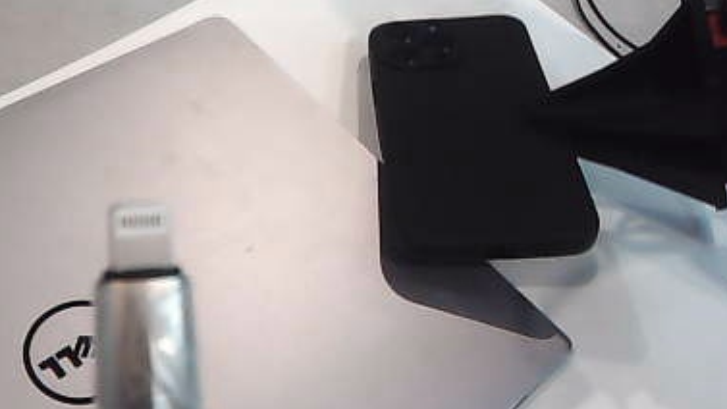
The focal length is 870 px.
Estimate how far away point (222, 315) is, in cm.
33.3
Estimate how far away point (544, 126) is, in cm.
40.4
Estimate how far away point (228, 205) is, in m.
0.367
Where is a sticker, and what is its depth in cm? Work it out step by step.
Position in the image: (58, 348)
Edges: (58, 305), (58, 400)
Size in the image = 400 − 305 = 95 px
Physical size ≈ 3.5 cm
Depth = focal length × physical size ÷ size in the image = 870 × 3.5 ÷ 95 = 32.1 cm
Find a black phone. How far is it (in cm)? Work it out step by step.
Position in the image: (479, 184)
Edges: (380, 145), (555, 133)
Size in the image = √((555 − 380)² + (145 − 133)²) = 175 px
Physical size ≈ 8.1 cm
Depth = focal length × physical size ÷ size in the image = 870 × 8.1 ÷ 175 = 40.3 cm
